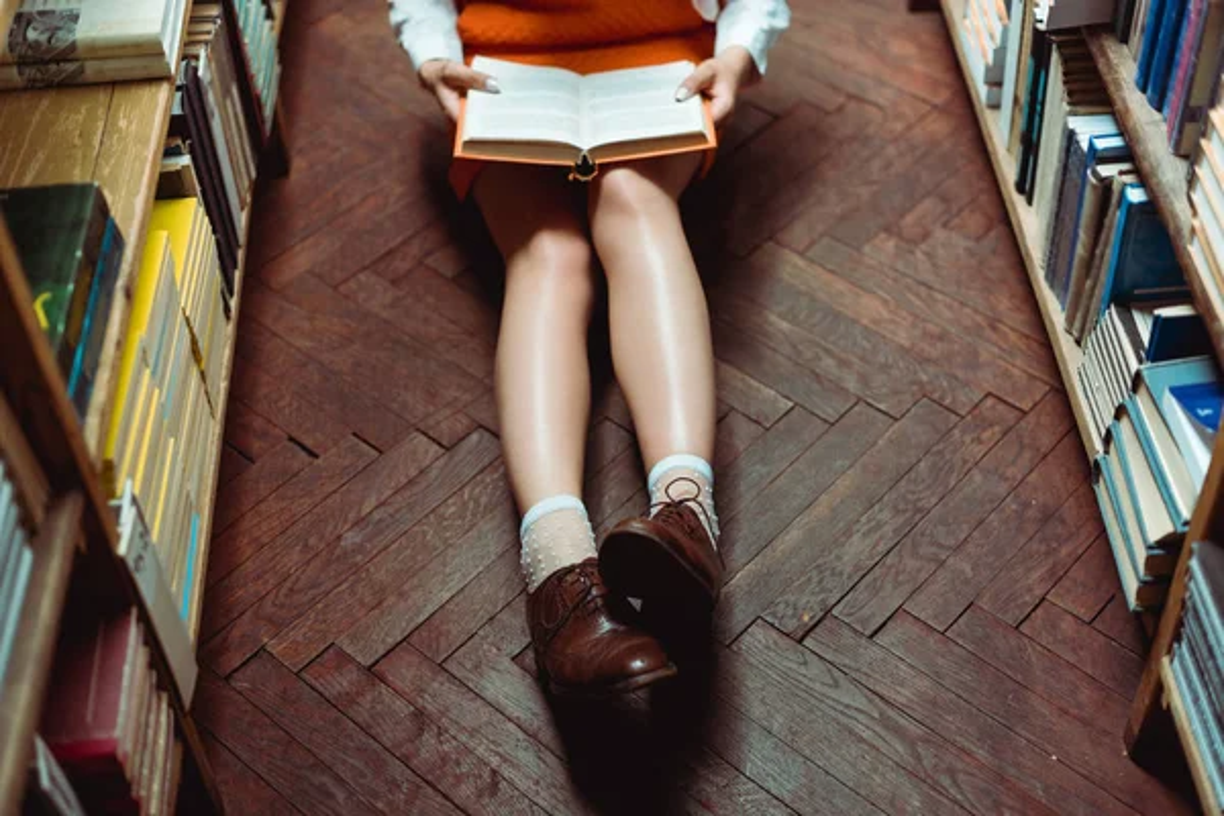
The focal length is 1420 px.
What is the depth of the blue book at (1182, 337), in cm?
160.4
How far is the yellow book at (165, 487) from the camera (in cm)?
147.2
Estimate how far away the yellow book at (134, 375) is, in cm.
147.3
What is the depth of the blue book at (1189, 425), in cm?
152.8
